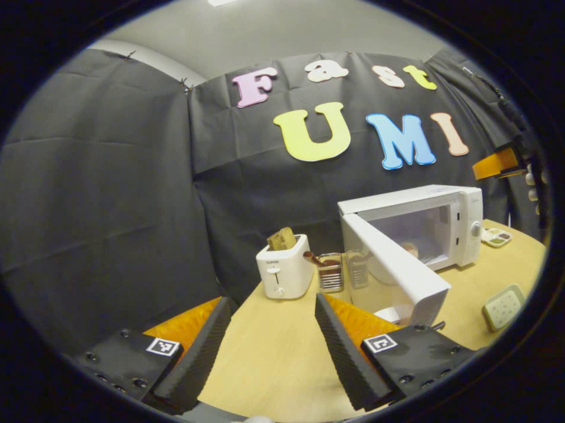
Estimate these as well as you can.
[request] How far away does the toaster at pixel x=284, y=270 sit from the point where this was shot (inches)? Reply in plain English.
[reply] From where the picture was taken, the toaster at pixel x=284, y=270 is about 20.2 inches away.
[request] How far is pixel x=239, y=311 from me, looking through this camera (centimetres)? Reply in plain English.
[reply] The range from the camera to pixel x=239, y=311 is 49.7 centimetres.
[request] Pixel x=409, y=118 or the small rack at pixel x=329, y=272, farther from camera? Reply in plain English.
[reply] Comparing how far pixel x=409, y=118 and the small rack at pixel x=329, y=272 are from the camera, the farther is pixel x=409, y=118.
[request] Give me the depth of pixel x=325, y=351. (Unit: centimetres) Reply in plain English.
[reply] Along the camera's viewing axis, pixel x=325, y=351 is 29.0 centimetres out.
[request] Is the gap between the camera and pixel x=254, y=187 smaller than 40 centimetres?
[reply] no
